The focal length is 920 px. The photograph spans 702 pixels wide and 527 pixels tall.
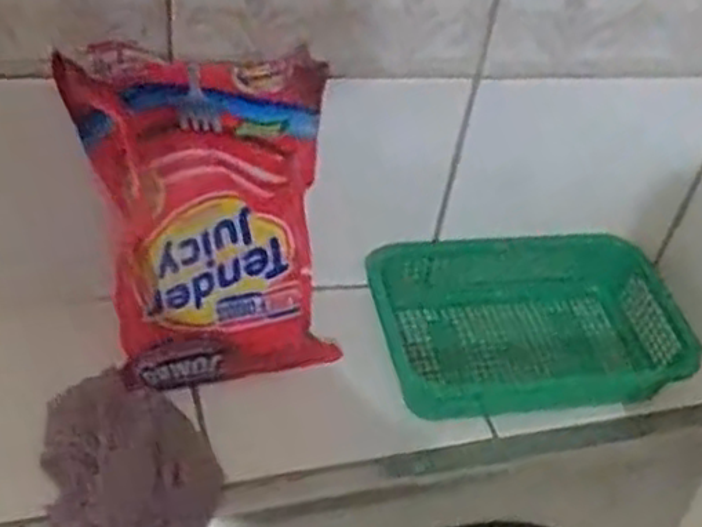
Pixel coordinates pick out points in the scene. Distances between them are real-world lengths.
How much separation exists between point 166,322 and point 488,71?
26.9 cm

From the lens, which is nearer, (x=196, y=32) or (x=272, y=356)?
(x=196, y=32)

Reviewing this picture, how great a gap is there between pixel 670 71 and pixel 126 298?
39.8cm

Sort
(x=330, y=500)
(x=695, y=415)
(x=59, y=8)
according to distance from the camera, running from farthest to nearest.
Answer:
(x=695, y=415), (x=330, y=500), (x=59, y=8)

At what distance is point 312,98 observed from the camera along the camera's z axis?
1.913ft

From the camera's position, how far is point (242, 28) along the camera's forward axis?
54.7 centimetres

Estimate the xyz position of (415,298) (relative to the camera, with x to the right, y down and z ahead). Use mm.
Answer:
(50, 27, 715)

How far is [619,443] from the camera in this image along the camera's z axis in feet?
2.16

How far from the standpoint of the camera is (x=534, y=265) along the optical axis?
72.5cm

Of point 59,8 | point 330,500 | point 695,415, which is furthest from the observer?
point 695,415

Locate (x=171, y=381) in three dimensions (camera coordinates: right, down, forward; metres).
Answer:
(-0.123, 0.081, 0.626)

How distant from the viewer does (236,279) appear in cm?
61.6

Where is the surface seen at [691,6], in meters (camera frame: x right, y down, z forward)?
(0.218, -0.165, 0.596)

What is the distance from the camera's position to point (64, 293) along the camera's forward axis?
67.4 cm

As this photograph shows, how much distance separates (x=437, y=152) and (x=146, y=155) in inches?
7.97

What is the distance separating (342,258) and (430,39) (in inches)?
7.66

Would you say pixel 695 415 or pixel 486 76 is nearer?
pixel 486 76

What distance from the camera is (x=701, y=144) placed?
682 mm

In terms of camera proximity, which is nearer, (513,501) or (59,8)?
(59,8)

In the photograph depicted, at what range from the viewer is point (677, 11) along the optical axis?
23.54 inches

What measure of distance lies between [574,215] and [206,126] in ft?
0.99

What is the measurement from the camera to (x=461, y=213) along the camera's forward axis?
0.69 m

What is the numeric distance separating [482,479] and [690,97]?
303 millimetres
